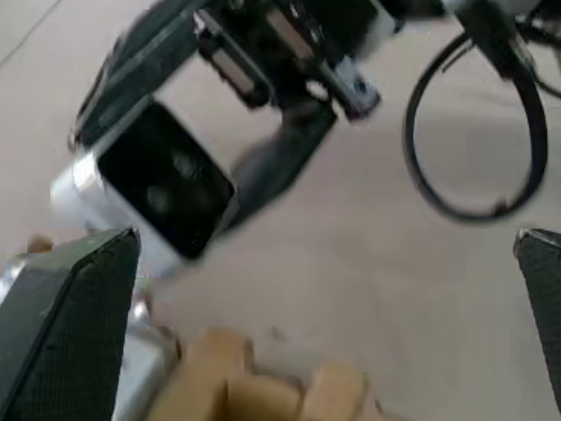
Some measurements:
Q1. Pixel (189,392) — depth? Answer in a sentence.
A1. The depth at pixel (189,392) is 193 millimetres.

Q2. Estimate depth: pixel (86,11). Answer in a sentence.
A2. Pixel (86,11) is at a depth of 430 millimetres.

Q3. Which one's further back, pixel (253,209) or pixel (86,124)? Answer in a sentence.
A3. Measured from the camera, the farther of pixel (253,209) and pixel (86,124) is pixel (253,209).

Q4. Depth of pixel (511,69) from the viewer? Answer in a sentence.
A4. From the viewpoint of this photo, pixel (511,69) is 198 millimetres away.

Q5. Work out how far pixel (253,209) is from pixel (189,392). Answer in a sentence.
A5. The Euclidean distance from pixel (253,209) to pixel (189,392) measures 63 millimetres.

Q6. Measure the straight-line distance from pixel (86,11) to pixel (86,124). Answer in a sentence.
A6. The distance separating pixel (86,11) and pixel (86,124) is roughly 293 millimetres.

